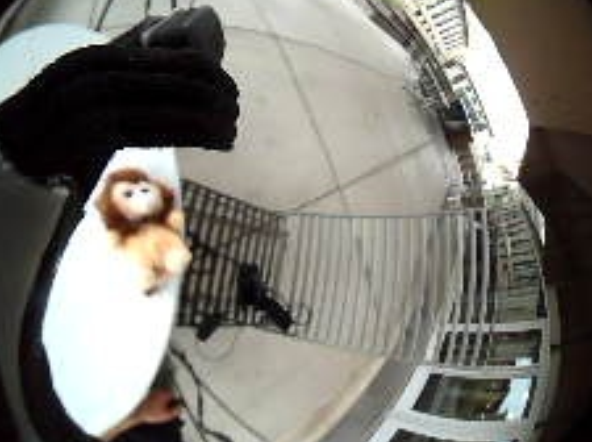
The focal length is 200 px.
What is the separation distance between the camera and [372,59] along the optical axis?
2.58 meters

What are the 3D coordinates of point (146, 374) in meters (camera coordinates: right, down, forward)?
(-0.200, 0.210, 0.175)

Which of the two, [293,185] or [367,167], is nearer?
[293,185]

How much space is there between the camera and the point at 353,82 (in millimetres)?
2076

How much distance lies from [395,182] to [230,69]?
2.12 meters

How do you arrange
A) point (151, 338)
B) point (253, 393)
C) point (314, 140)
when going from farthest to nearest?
point (314, 140), point (253, 393), point (151, 338)

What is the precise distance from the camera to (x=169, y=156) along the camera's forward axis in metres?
0.25

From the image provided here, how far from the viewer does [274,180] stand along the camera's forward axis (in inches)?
51.37

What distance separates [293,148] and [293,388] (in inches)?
72.00

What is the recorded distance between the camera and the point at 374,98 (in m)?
2.31

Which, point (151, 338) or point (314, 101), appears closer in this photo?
point (151, 338)

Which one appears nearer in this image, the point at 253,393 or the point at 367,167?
the point at 253,393

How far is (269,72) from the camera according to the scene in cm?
138.1

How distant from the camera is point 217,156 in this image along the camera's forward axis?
1089 mm

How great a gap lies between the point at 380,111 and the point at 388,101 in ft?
1.60

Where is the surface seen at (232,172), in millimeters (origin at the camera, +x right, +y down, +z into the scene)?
(-375, -295, 1138)

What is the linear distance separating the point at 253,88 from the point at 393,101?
2.49 meters

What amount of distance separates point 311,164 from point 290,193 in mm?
325

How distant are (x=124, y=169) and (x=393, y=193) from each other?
8.076ft

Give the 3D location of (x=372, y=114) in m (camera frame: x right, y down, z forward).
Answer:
(0.943, -1.303, 2.181)

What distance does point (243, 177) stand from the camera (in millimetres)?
1176

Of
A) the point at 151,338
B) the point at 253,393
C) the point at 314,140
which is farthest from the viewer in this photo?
the point at 314,140

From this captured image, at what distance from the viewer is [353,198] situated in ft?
5.79
